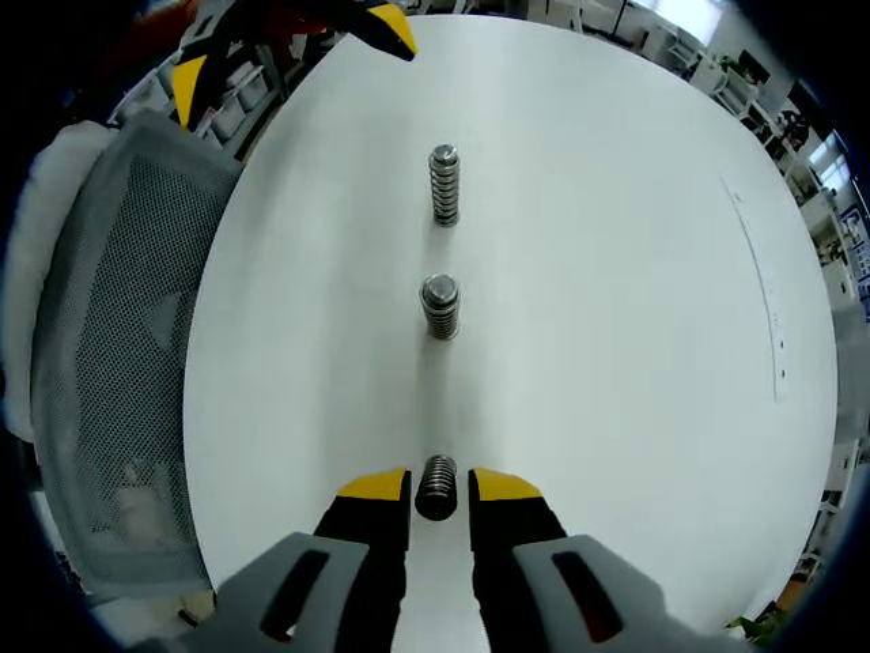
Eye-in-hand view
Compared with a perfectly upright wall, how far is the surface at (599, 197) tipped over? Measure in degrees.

90°

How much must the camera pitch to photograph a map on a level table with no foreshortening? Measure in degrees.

14°

